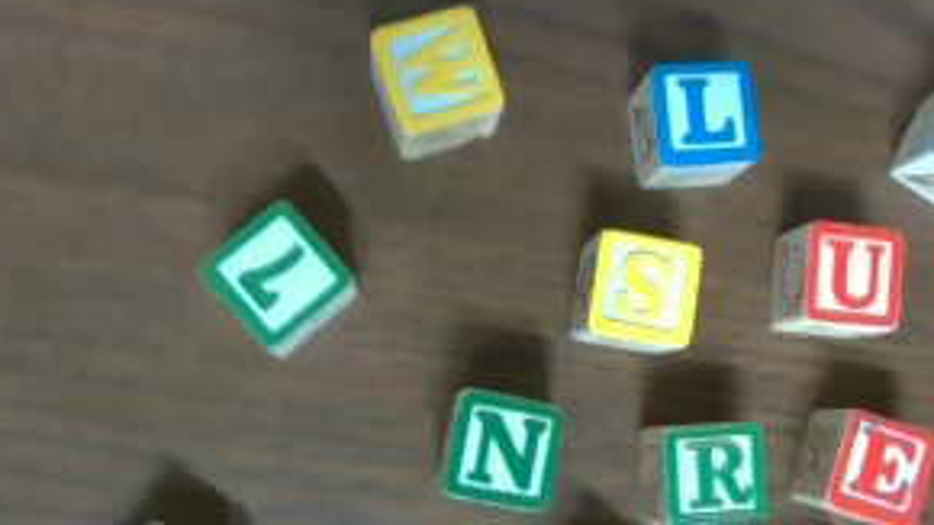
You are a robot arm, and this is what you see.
A grasp on the yellow-faced cube seen at [636, 268] requires a jaw opening of about 0.033 meters.
